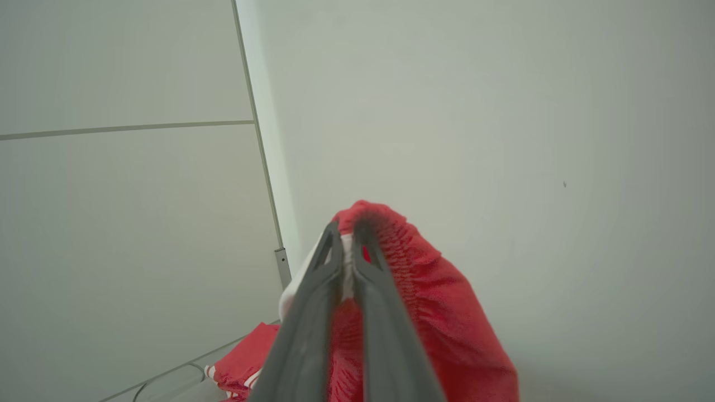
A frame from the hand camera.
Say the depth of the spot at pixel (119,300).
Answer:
82.4 cm
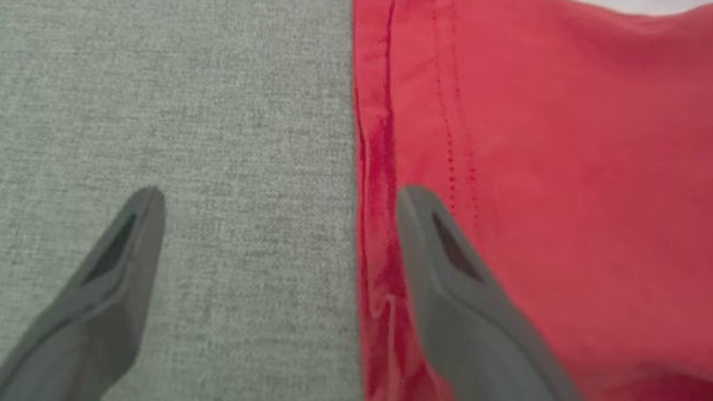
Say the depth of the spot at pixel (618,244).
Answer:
14.5 cm
